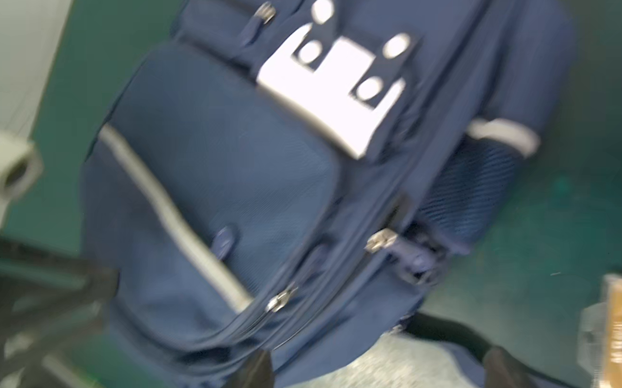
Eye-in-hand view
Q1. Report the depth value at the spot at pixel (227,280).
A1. approx. 203 mm

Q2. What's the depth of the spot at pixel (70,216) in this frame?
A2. approx. 537 mm

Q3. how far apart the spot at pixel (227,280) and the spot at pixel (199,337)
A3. approx. 35 mm

